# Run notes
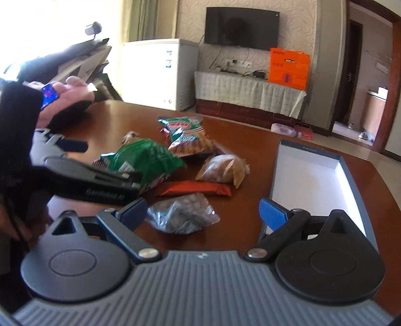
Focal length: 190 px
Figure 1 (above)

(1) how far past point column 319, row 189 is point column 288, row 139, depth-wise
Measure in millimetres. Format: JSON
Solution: {"value_mm": 227}
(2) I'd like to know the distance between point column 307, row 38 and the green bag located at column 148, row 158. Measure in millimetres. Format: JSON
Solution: {"value_mm": 2292}
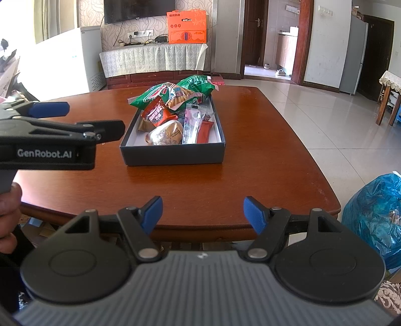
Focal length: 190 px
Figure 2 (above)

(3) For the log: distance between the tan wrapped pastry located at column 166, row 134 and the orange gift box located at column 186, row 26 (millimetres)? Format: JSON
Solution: {"value_mm": 1756}
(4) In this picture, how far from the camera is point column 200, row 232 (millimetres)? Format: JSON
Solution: {"value_mm": 218}
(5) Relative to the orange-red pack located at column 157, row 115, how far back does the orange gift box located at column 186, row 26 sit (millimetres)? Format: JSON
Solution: {"value_mm": 1199}
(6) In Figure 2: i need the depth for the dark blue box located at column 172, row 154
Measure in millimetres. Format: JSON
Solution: {"value_mm": 282}
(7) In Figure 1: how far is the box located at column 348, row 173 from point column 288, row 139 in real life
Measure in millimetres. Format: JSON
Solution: {"value_mm": 251}
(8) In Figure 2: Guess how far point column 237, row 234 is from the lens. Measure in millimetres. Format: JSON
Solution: {"value_mm": 221}
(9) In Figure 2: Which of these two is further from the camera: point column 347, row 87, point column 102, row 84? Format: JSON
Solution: {"value": "point column 347, row 87"}
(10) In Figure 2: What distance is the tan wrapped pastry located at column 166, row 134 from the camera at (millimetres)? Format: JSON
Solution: {"value_mm": 306}
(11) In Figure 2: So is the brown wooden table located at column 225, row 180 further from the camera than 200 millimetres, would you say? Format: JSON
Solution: {"value": true}
